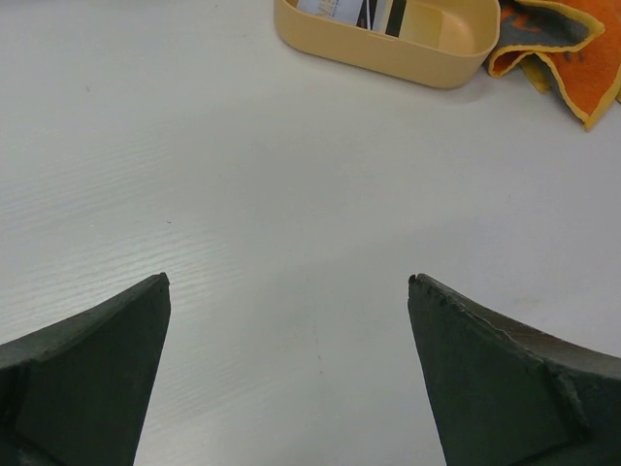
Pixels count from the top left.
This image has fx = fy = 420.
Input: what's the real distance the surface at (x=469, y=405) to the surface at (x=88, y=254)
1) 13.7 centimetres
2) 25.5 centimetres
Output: 2) 25.5 centimetres
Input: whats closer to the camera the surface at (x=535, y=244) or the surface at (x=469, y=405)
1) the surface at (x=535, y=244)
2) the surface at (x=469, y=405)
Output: 2) the surface at (x=469, y=405)
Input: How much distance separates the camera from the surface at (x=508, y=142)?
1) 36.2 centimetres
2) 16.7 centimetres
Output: 1) 36.2 centimetres
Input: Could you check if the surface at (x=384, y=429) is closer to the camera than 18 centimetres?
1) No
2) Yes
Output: 1) No
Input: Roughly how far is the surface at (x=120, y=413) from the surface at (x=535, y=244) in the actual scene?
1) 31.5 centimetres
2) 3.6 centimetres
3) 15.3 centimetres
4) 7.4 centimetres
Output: 1) 31.5 centimetres
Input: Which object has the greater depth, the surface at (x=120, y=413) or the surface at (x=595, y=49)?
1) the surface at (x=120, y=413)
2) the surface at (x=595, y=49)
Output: 2) the surface at (x=595, y=49)
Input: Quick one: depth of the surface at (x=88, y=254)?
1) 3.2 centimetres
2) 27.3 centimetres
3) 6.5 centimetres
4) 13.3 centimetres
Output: 2) 27.3 centimetres
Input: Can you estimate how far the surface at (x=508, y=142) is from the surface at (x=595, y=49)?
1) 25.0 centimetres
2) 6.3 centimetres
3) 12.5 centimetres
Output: 3) 12.5 centimetres
